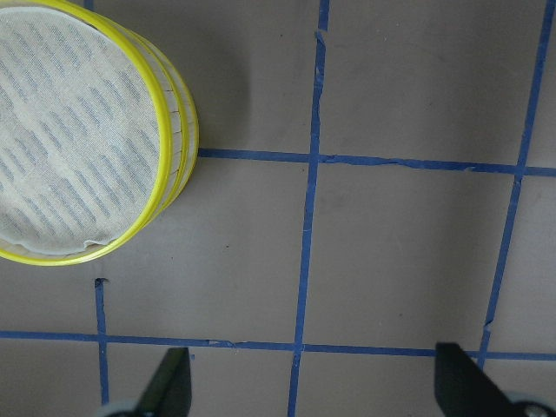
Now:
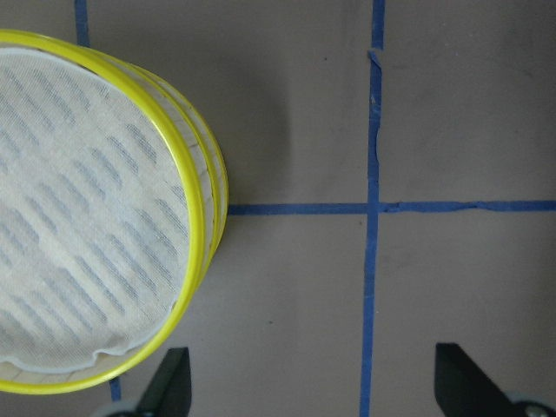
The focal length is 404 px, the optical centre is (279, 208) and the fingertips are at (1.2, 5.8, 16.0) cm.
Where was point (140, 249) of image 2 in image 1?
[124, 167]
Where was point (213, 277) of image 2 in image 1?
[183, 206]
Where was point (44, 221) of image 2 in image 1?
[53, 141]
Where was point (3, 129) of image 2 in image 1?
[25, 68]
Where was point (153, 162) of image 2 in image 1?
[137, 101]
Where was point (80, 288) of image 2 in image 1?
[76, 194]
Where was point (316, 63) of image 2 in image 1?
[274, 39]
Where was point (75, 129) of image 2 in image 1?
[79, 72]
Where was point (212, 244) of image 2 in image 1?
[179, 170]
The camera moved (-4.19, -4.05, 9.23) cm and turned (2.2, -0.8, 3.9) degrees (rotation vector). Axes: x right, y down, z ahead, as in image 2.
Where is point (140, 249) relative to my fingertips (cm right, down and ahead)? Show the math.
In image 1: (124, 167)
Lens distortion: small
Corrected for the turn = (124, 167) rotated by (-2.2, 0.8, -3.9) degrees = (129, 193)
Disparity in y = 193 - 249 = -56 px
Pixels from centre = 193 - 208 = -15 px
Depth = (focal length * move down - pixels from centre * move ahead) / disparity = (404 * (-4.05) - (-15) * 9.23) / (-56) = (-1636.2 - (-138.45)) / (-56) = -1497.75 / (-56) = 26.7 cm
Right of the camera = (x - centre x) * depth / focal length = (140 - 279) * 26.7 / 404 = -9.2 cm
Down from the camera = (y - centre y) * depth / focal length = (249 - 208) * 26.7 / 404 = 2.7 cm
Offset = (right, down, depth) - fingertips = (-9.2, 2.7, 26.7) - (1.2, 5.8, 16.0) = (-10.4, -3.1, 10.7) cm
Between the fingers? no
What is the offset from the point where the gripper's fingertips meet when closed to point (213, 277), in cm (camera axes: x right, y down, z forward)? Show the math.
In image 1: (183, 206)
Lens distortion: small
Corrected for the turn = (183, 206) rotated by (-2.2, 0.8, -3.9) degrees = (189, 228)
Disparity in y = 228 - 277 = -49 px
Pixels from centre = 228 - 208 = 20 px
Depth = (focal length * move down - pixels from centre * move ahead) / disparity = (404 * (-4.05) - 20 * 9.23) / (-49) = (-1636.2 - 184.6) / (-49) = -1820.8 / (-49) = 37.2 cm
Right of the camera = (x - centre x) * depth / focal length = (213 - 279) * 37.2 / 404 = -6.1 cm
Down from the camera = (y - centre y) * depth / focal length = (277 - 208) * 37.2 / 404 = 6.4 cm
Offset = (right, down, depth) - fingertips = (-6.1, 6.4, 37.2) - (1.2, 5.8, 16.0) = (-7.3, 0.6, 21.2) cm
Between the fingers? no
